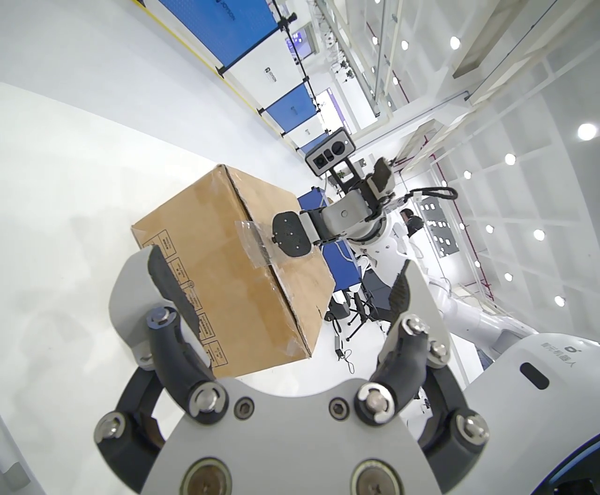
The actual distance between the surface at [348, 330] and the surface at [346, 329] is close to 0.09 metres.
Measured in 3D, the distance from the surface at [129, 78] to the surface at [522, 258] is 7.36 metres.
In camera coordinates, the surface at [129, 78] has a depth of 1.43 metres.
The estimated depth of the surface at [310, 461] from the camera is 0.05 metres.
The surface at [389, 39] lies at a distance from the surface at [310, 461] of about 7.29 metres.
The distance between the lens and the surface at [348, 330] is 3.51 metres.
